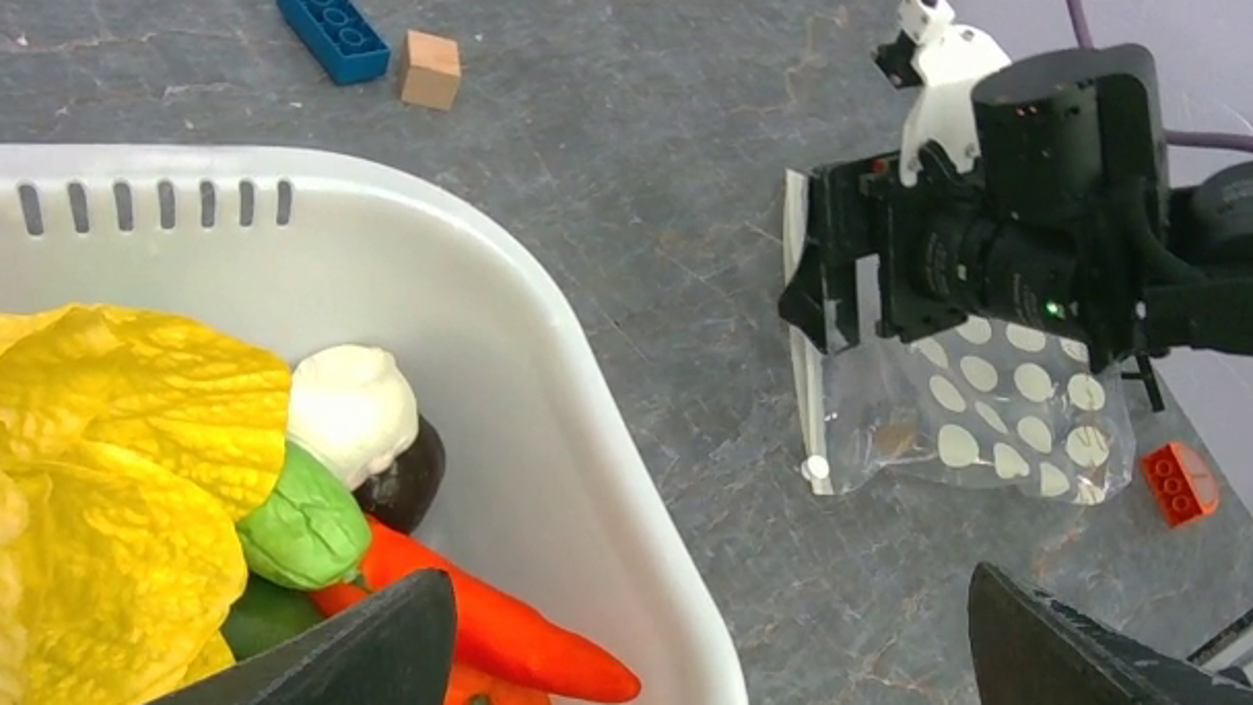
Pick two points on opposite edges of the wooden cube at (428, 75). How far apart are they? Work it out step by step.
True span ≈ 4.1 cm
Opposite edges: (423, 106), (436, 35)
Span in the image = √((436 - 423)² + (106 - 35)²) = 72 px
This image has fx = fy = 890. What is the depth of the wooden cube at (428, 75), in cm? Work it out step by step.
Depth = focal length × true span / span in the image = 890 × 4.1 / 72 = 50.7 cm
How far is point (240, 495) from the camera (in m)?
0.273
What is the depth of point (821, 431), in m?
0.571
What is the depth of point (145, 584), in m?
0.249
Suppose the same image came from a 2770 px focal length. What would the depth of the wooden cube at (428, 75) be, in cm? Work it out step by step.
Depth = focal length × true span / span in the image = 2770 × 4.1 / 72 = 157.7 cm
